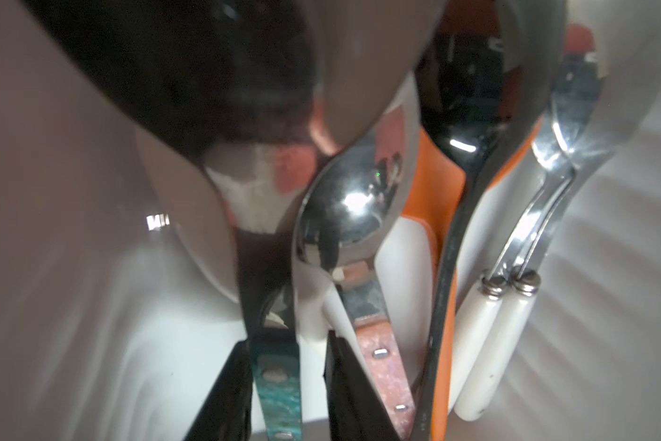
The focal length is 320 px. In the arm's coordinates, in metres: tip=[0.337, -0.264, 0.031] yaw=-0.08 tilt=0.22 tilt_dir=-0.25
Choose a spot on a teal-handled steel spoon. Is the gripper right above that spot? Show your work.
Teal-handled steel spoon: pixel (276, 388)
Spot straight below the gripper: (292, 354)
Offset right in the picture ~ -0.006 m
Offset up in the picture ~ -0.002 m
Picture right, in the arm's axes = (cos(yaw), sin(yaw)) = (cos(-0.08), sin(-0.08)) = (0.997, -0.080)
Picture up, in the arm's axes = (-sin(yaw), cos(yaw)) = (0.080, 0.997)
Move = offset right * picture right + offset up * picture up = -0.006 * (0.997, -0.080) + (-0.002) * (0.080, 0.997) = (-0.006, -0.002) m
Target = tip + move = (0.337, -0.264) + (-0.006, -0.002) = (0.331, -0.266) m
Length of the move = sqrt((-0.006)**2 + (-0.002)**2) = 0.006 m
Lined up (within 0.02 m)? 0.006 < 0.02, so yes
